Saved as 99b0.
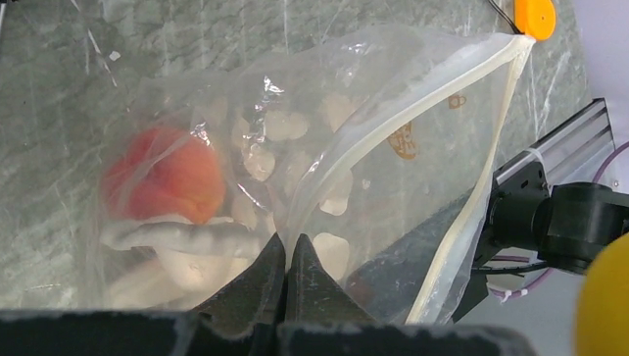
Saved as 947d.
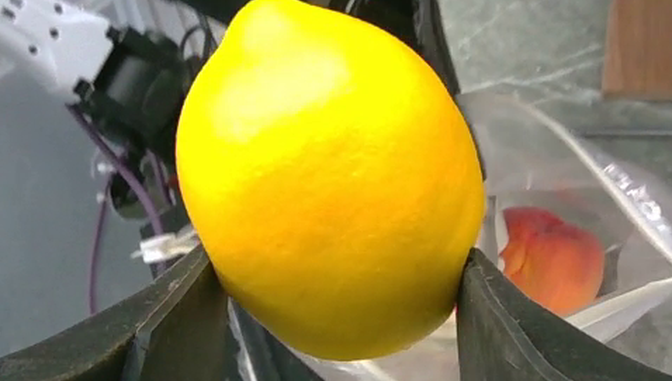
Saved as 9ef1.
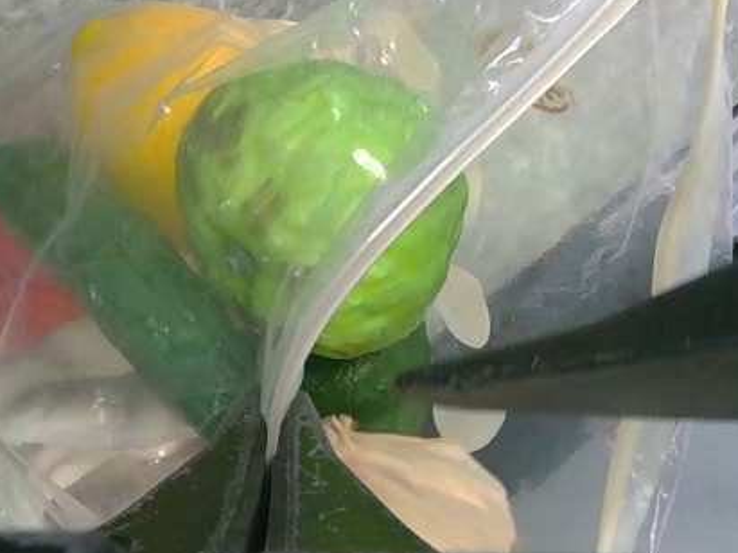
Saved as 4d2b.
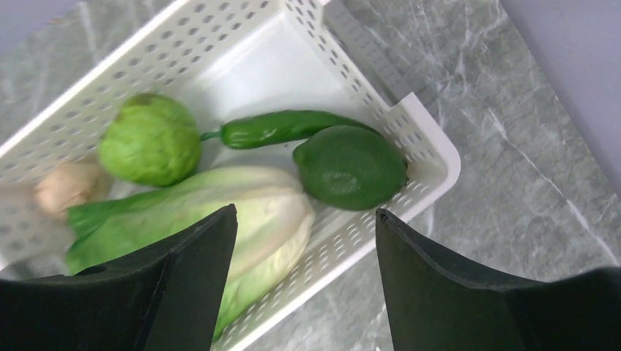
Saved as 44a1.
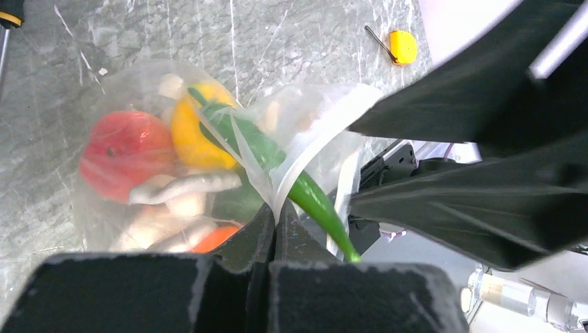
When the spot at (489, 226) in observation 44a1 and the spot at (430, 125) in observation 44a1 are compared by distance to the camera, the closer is the spot at (489, 226) in observation 44a1.
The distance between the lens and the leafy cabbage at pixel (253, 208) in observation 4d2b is 0.216 metres.
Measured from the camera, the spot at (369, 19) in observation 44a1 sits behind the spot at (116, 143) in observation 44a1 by 0.234 metres.
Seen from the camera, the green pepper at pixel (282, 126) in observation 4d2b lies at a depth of 0.262 metres.
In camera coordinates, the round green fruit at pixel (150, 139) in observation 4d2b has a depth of 0.225 metres.
